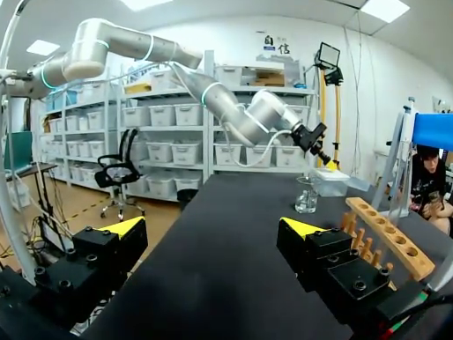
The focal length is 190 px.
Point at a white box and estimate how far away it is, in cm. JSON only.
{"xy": [189, 114], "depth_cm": 196.1}
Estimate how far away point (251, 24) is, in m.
2.127
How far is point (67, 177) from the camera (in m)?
2.526
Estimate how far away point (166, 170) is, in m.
2.416
